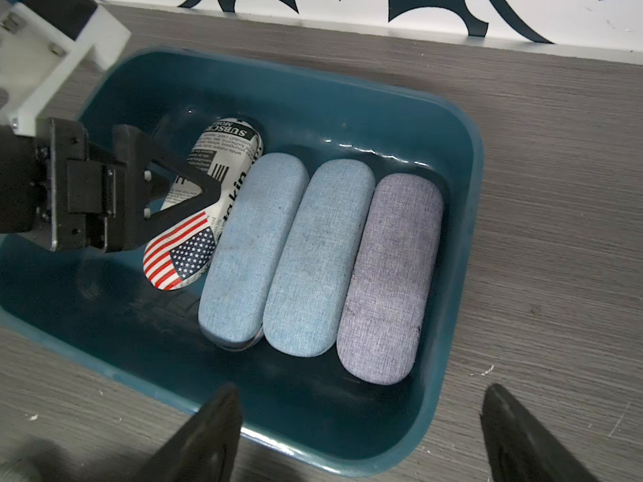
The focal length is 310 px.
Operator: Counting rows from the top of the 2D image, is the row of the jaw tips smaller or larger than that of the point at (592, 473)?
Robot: Smaller.
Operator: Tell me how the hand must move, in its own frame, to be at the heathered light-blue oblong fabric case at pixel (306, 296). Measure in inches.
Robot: Left 1.8 inches, down 2.4 inches and forward 4.7 inches.
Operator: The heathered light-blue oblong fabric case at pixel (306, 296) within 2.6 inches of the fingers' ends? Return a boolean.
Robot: False
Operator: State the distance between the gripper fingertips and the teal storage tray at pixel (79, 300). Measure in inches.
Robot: 12.4 inches.
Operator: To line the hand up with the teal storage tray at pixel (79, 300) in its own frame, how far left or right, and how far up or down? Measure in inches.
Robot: Left 10.1 inches and down 3.8 inches.
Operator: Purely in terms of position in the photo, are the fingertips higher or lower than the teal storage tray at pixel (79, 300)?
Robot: Lower.
